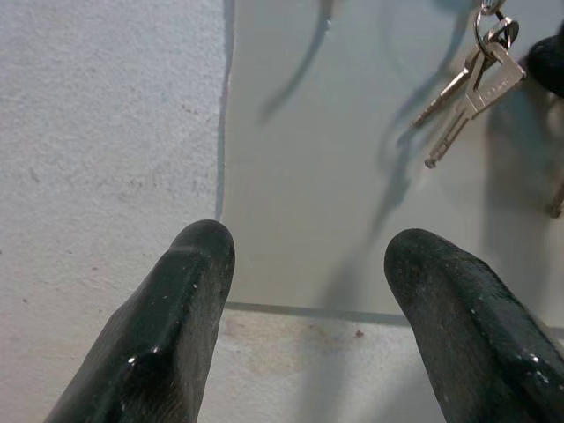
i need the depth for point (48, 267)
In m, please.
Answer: Maybe 0.222 m.
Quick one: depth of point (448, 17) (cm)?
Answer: Somewhere near 16.3 cm.
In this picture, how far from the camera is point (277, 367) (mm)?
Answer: Point (277, 367) sits about 248 mm away.
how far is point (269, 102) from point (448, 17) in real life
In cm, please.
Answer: About 9.1 cm.
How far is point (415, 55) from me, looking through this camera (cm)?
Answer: Somewhere near 17.0 cm.
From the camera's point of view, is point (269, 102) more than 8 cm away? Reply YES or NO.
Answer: YES.
